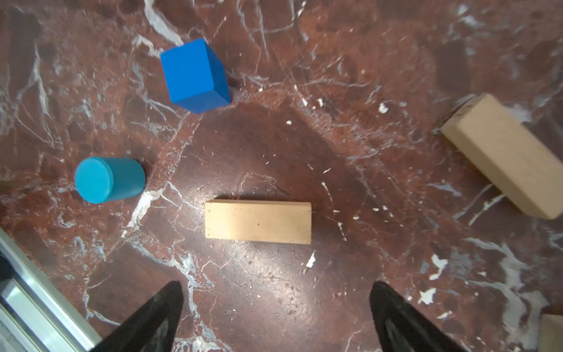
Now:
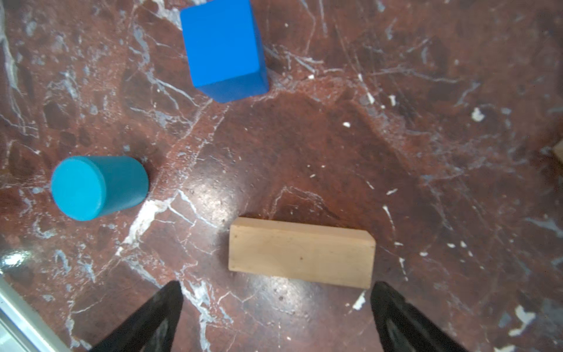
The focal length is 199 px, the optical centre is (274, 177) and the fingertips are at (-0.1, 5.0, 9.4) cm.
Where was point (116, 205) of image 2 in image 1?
[121, 192]
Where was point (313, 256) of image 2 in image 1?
[266, 222]
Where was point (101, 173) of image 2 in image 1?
[109, 166]
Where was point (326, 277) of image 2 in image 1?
[278, 238]
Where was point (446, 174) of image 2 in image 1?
[365, 154]
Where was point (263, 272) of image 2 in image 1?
[231, 238]
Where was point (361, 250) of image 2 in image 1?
[301, 213]
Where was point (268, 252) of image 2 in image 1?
[233, 221]
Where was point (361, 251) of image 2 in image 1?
[301, 215]
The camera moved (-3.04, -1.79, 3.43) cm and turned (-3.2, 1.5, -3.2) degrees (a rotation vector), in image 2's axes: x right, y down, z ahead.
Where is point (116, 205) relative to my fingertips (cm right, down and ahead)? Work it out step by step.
Match in image 1: (121, 192)
Lens distortion: small
Corrected for the turn = (121, 192) rotated by (3.2, -1.5, 3.2) degrees = (112, 172)
Shift in y = 172 - 205 = -33 px
Pixels from centre = 172 - 177 = -5 px
Depth = (focal length × move down - pixels from centre × move ahead) / shift = (199 × (-1.79) - (-5) × 3.43) / (-33) = (-356.21 - (-17.15)) / (-33) = -339.06 / (-33) = 10.3 cm
Right of the camera ≈ -8.2 cm
Down from the camera ≈ 1.3 cm
Offset = (right, down, depth) - fingertips = (-8.2, 1.3, 10.3) - (-0.1, 5.0, 9.4) = (-8.1, -3.7, 0.9) cm
Is that point where the fingertips would close? no
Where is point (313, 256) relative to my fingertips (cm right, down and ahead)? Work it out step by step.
Match in image 1: (266, 222)
Lens distortion: small
Corrected for the turn = (266, 222) rotated by (3.2, -1.5, 3.2) degrees = (259, 210)
Shift in x = 259 - 313 = -54 px
Pixels from centre = 259 - 274 = -15 px
Depth = (focal length × move right - pixels from centre × move ahead) / shift = (199 × (-3.04) - (-15) × 3.43) / (-54) = (-604.96 - (-51.45)) / (-54) = -553.51 / (-54) = 10.3 cm
Right of the camera ≈ 2.0 cm
Down from the camera ≈ 3.9 cm
Offset = (right, down, depth) - fingertips = (2.0, 3.9, 10.3) - (-0.1, 5.0, 9.4) = (2.1, -1.1, 0.9) cm
Is that point where the fingertips would close? maybe
